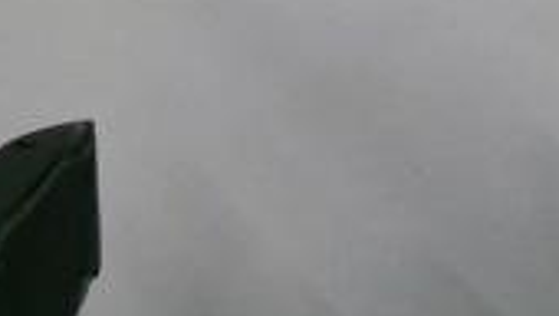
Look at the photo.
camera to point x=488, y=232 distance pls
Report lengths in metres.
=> About 0.133 m
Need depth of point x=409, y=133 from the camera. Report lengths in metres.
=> About 0.147 m
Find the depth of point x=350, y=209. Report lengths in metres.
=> About 0.139 m
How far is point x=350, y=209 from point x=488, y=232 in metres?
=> About 0.026 m
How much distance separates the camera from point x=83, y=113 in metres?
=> About 0.156 m
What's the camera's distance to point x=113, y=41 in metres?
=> About 0.167 m
